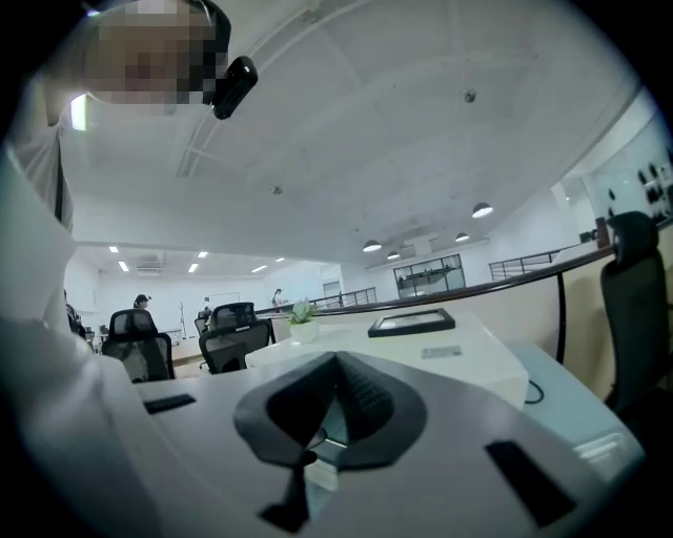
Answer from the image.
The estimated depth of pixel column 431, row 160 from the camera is 2.72 m.
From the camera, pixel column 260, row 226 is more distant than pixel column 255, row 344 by 2.03 m.
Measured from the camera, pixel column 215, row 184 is 2.21 m away.
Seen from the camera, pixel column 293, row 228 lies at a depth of 3.74 m.
